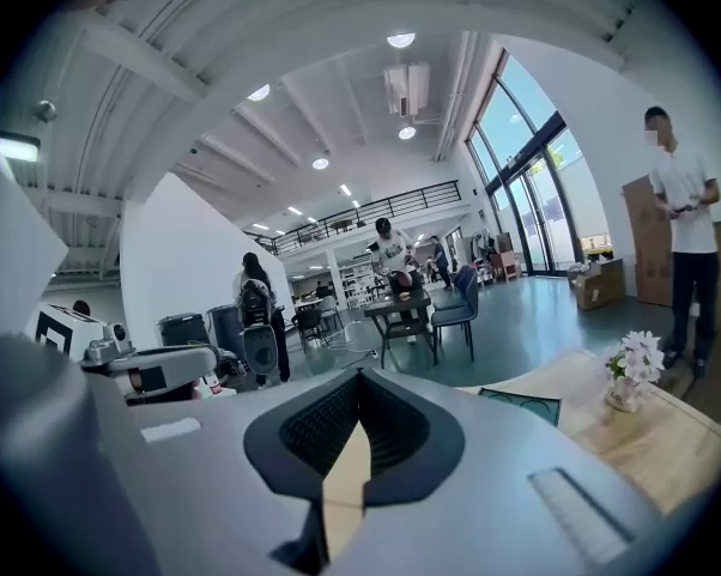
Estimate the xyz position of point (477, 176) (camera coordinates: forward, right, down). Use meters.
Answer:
(4.083, 3.299, -3.142)

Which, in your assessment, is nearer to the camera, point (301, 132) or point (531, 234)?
point (531, 234)

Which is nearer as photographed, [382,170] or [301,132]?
[301,132]

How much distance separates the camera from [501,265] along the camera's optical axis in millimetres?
3725

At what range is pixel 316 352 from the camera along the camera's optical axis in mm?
2686

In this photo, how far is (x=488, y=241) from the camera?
13.548 ft

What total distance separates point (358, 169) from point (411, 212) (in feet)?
8.38

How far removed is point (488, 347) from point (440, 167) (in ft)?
20.56

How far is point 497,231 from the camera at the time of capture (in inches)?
162.74

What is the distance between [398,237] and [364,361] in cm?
147.7

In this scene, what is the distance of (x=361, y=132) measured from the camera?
481.6cm

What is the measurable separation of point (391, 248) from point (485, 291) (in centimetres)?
287.1

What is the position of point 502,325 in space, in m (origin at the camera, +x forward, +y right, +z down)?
(1.811, 1.684, 0.455)

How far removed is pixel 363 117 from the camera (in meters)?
4.23

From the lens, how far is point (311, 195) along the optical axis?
6302mm

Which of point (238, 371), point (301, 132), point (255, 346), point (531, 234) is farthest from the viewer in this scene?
point (301, 132)

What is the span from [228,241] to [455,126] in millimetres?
6457

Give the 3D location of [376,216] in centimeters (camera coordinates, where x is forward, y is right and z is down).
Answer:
(611.7, 56.5, -253.9)

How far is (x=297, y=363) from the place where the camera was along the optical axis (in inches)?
94.96

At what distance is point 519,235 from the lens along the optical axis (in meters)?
3.37

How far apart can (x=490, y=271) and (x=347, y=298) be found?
176.94 inches

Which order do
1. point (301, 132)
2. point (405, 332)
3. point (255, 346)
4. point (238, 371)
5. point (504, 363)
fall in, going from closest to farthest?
point (504, 363), point (255, 346), point (405, 332), point (238, 371), point (301, 132)

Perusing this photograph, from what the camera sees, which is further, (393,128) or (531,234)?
(393,128)
